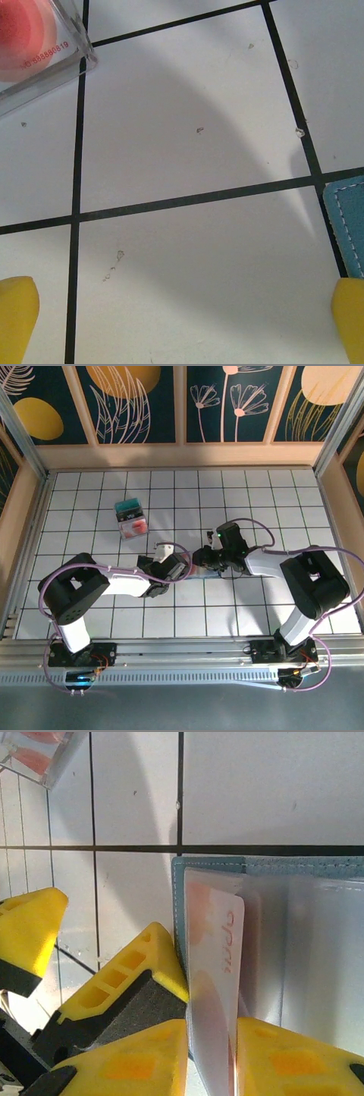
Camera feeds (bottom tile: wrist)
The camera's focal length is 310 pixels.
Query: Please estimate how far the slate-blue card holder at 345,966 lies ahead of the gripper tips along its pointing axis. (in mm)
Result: about 6 millimeters
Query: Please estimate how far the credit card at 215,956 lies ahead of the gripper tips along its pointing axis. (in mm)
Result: about 24 millimeters
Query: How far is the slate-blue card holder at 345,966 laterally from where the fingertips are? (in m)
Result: right: 0.040 meters
